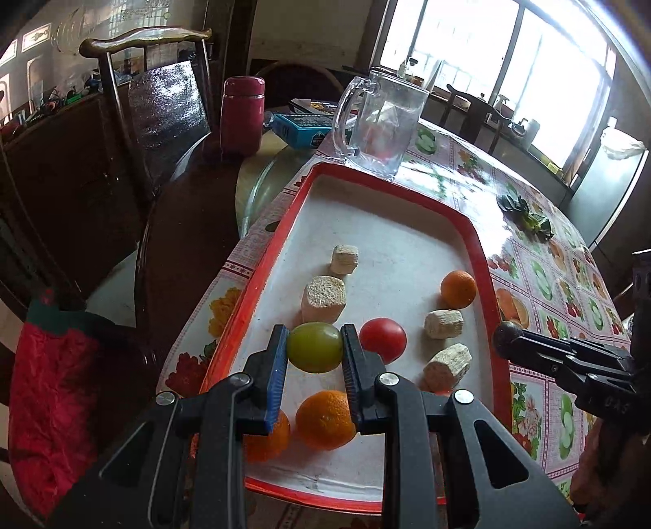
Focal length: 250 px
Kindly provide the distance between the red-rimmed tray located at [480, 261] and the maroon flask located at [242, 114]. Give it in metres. ~0.377m.
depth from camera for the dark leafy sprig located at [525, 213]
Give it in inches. ~14.6in.
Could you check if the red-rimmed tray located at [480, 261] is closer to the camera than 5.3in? No.
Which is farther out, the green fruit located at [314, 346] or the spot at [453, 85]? The spot at [453, 85].
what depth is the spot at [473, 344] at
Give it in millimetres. ~186mm.
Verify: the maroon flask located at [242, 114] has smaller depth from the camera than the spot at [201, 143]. Yes.
